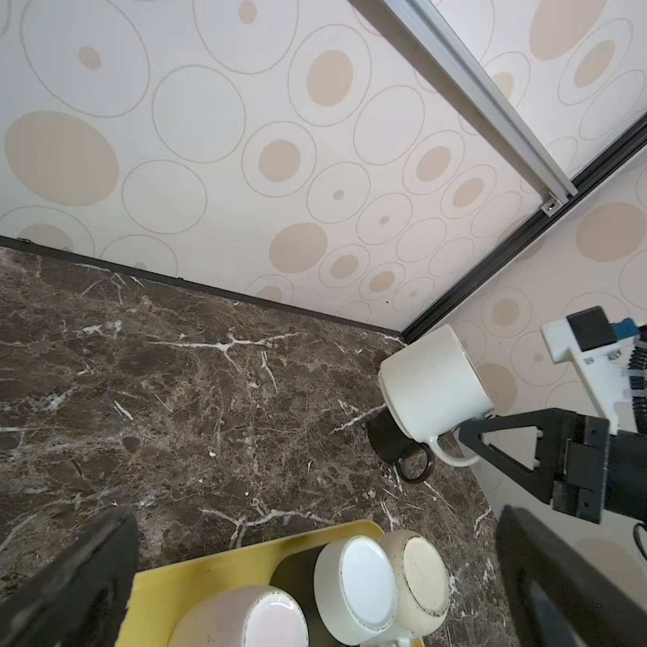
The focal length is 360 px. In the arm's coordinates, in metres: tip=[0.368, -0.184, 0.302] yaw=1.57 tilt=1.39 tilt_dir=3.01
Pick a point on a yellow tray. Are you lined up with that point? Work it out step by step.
Yellow tray: pixel (170, 587)
Spot straight below the gripper: below the picture
Error right in the picture ≈ 0.050 m
Error up in the picture ≈ 0.067 m
Picture right, in the arm's axes = (cos(yaw), sin(yaw)) = (cos(1.57), sin(1.57)) = (0.001, 1.000)
Picture up, in the arm's axes = (-sin(yaw), cos(yaw)) = (-1.000, 0.001)
Move = error right · picture right + error up · picture up = 0.050 · (0.001, 1.000) + 0.067 · (-1.000, 0.001) = (-0.067, 0.050) m
Target = tip + move = (0.368, -0.184) + (-0.067, 0.050) = (0.301, -0.134) m
Length of the move = √((-0.067)² + 0.050²) = 0.084 m
Lined up (within 0.02 m)? 0.084 ≥ 0.02, so no
